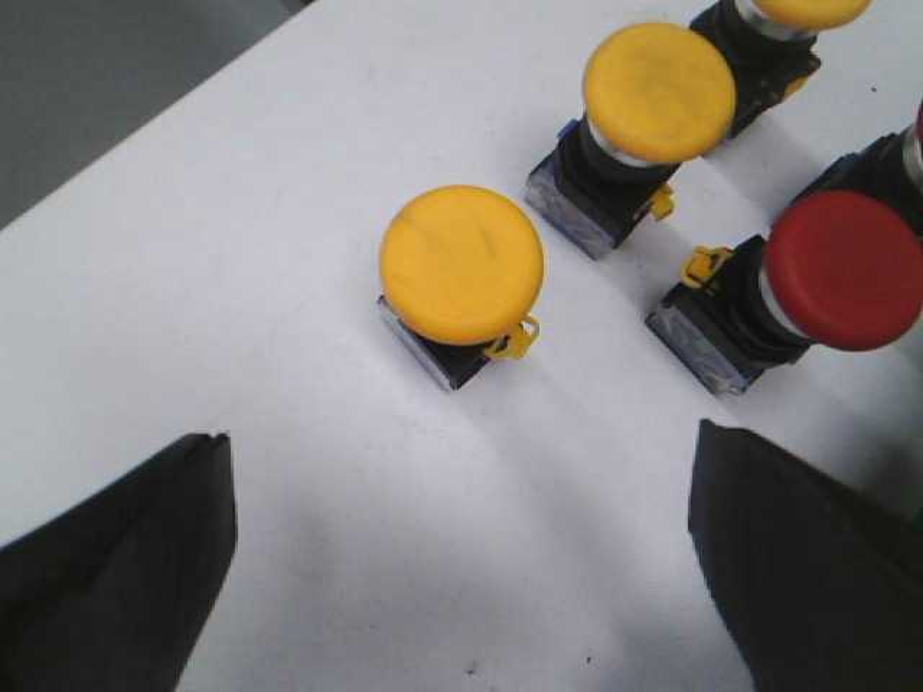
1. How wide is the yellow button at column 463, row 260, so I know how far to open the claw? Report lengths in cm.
4 cm
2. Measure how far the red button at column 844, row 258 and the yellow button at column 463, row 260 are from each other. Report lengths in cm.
9 cm
